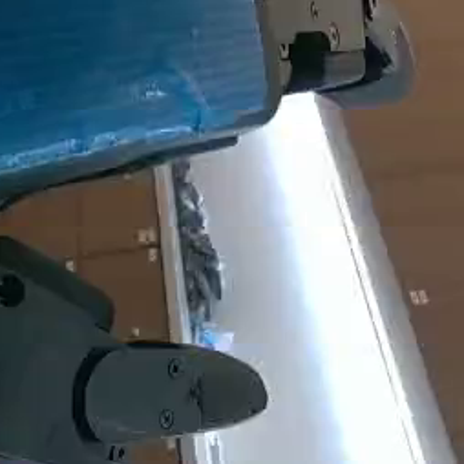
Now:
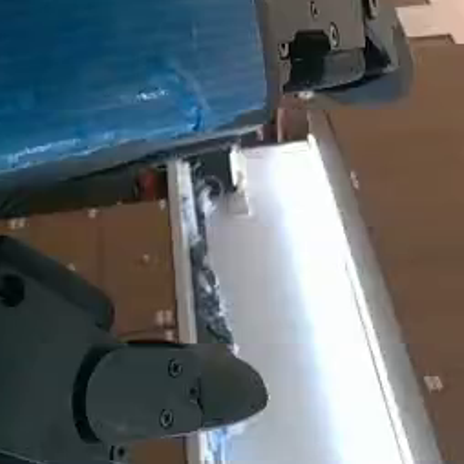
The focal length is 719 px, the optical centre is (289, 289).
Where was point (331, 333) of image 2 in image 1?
[316, 249]
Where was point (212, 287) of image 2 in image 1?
[196, 204]
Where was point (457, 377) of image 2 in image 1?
[444, 291]
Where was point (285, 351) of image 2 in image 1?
[270, 268]
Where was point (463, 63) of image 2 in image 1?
out of view
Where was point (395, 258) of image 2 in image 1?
[381, 172]
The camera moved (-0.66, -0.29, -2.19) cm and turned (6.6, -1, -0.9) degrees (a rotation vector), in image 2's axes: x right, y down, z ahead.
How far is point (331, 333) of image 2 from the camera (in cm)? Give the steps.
In image 1: (316, 249)
Lens distortion: small
Without the rotation = (316, 249) rotated by (-6.6, 1, 0.9) degrees = (329, 332)
Shift in x = 329 - 331 = -2 px, too small to triangulate
Depth ≈ 239.7 cm
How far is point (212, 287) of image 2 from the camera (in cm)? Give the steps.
In image 1: (196, 204)
Lens distortion: small
Without the rotation = (196, 204) rotated by (-6.6, 1, 0.9) degrees = (210, 286)
Shift in x = 210 - 212 = -2 px, too small to triangulate
Depth ≈ 257.1 cm
